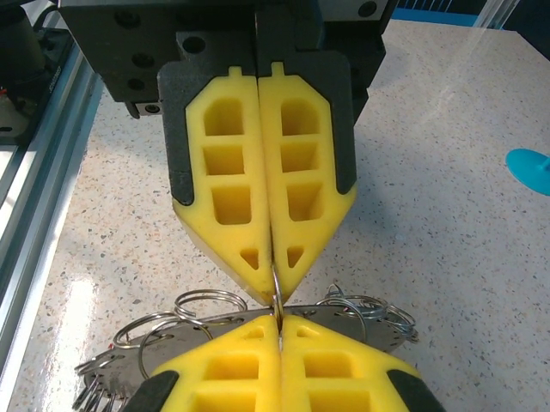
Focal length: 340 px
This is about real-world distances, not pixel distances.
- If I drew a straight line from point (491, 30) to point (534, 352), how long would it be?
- 62.5 centimetres
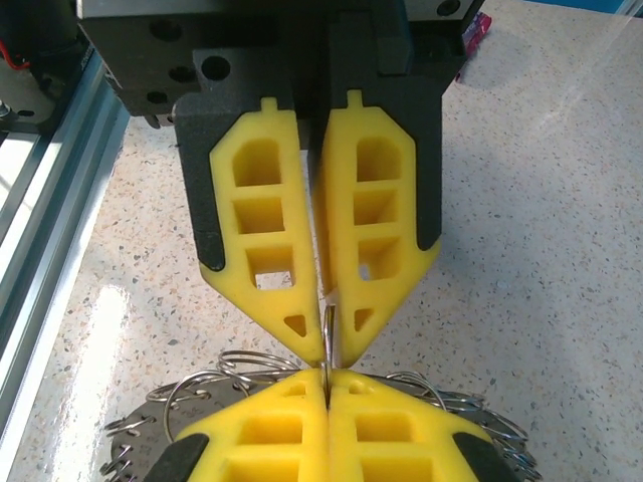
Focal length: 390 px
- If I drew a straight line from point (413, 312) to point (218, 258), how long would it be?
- 19.3 centimetres
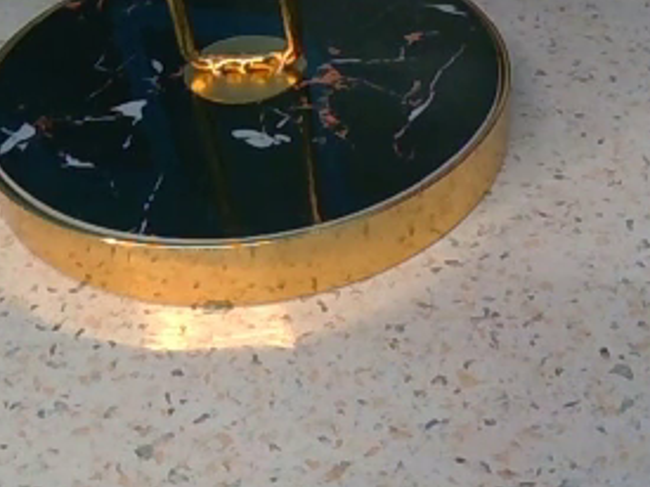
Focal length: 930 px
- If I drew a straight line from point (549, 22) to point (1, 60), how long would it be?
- 17.9 centimetres
